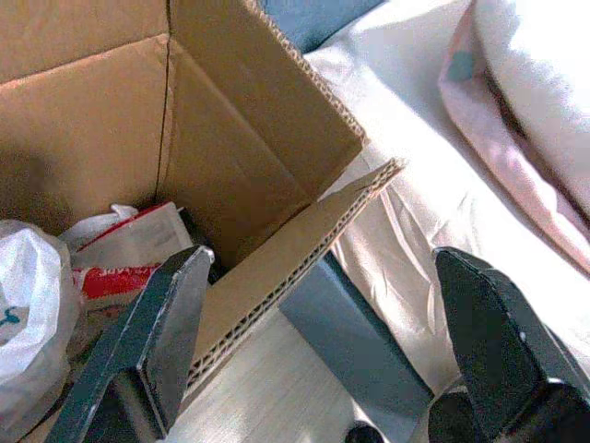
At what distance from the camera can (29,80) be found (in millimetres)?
242

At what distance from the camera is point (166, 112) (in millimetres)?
365

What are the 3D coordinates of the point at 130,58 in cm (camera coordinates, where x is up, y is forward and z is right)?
(12.1, 28.4, -12.6)

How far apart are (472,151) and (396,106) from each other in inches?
2.97

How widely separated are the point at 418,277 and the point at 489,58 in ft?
0.670

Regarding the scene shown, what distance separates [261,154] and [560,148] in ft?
0.708

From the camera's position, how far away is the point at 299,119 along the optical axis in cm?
25.9

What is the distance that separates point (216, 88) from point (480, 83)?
20.7cm

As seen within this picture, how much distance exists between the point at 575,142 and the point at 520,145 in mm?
37

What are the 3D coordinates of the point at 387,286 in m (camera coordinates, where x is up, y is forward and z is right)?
(-0.074, 0.410, 0.099)

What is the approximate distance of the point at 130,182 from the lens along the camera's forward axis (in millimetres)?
435

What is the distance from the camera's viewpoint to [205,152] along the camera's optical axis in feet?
1.217

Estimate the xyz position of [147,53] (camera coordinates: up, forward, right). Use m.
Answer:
(0.128, 0.293, -0.116)

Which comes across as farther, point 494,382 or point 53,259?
point 53,259

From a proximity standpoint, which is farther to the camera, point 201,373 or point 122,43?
point 122,43

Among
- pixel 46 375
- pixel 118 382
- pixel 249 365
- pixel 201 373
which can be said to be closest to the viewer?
pixel 118 382

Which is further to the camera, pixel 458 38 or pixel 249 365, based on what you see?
pixel 249 365

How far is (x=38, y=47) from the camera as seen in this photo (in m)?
0.229

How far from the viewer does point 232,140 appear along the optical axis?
329mm

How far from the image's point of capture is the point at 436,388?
0.421 metres

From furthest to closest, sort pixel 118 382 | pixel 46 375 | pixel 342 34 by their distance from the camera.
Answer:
pixel 342 34 → pixel 46 375 → pixel 118 382

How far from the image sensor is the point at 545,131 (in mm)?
255

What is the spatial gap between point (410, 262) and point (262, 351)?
1.093ft
